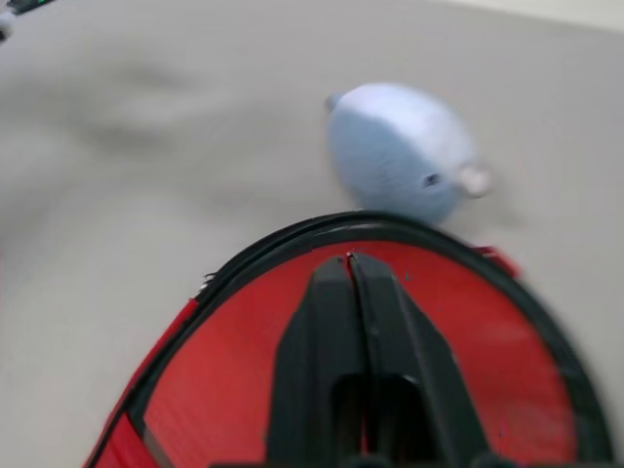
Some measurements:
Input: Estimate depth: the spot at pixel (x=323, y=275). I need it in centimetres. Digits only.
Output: 8.2
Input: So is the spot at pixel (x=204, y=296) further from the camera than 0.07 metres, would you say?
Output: yes
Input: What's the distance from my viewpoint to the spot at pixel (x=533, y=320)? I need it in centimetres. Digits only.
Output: 17.2
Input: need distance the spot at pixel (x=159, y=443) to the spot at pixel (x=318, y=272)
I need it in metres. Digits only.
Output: 0.092
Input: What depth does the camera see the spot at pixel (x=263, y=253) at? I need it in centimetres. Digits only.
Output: 18.1
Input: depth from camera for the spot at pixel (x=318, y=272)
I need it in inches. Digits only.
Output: 3.3
